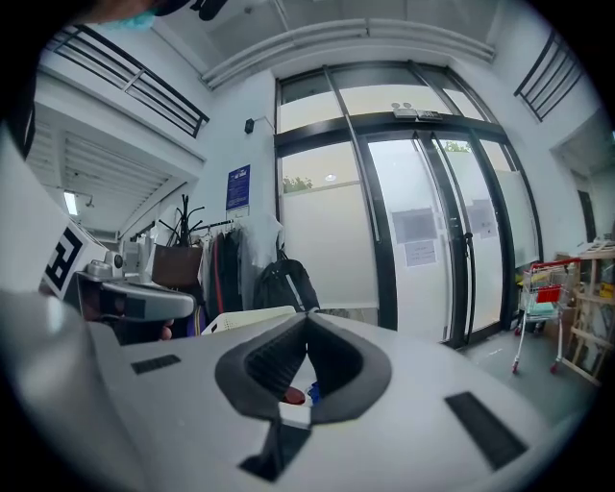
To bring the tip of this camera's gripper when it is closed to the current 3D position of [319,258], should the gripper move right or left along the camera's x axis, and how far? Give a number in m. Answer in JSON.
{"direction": "right", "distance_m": 0.142}

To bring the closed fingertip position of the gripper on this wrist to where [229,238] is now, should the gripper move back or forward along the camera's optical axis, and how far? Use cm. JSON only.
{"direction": "forward", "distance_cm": 86.6}

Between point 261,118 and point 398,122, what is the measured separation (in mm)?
1604

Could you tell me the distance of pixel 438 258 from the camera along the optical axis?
107.7cm

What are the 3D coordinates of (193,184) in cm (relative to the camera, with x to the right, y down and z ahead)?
(-154.3, -81.7, 162.6)

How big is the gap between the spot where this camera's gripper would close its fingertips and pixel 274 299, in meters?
0.754

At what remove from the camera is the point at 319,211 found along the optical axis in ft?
4.786

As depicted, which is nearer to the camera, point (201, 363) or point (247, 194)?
point (201, 363)

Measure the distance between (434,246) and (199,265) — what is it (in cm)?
196.1

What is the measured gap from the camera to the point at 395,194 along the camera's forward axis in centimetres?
123.8

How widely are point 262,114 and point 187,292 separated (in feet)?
6.680

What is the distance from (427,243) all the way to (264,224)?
1.443m

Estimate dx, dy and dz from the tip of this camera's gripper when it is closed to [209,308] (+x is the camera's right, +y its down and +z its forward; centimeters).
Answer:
(-65.1, 38.8, 72.7)

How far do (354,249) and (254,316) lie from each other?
3.375 ft

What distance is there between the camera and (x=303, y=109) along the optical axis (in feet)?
5.319

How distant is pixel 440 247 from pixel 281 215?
163.1 cm

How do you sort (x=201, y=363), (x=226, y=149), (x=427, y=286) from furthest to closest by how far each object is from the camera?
(x=226, y=149) → (x=427, y=286) → (x=201, y=363)

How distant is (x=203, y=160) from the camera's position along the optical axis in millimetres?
1633

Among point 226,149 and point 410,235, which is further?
point 226,149

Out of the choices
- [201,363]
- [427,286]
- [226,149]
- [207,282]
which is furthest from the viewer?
[226,149]

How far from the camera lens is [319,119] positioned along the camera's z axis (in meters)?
1.526

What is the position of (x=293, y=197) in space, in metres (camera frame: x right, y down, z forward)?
(-0.135, -0.519, 1.561)

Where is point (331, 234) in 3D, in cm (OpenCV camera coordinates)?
(24.7, -9.1, 140.1)

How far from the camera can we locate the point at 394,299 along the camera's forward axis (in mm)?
1140

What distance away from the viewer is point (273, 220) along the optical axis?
3.422 ft

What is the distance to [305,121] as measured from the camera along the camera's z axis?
1.578m

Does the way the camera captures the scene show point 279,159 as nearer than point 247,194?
No
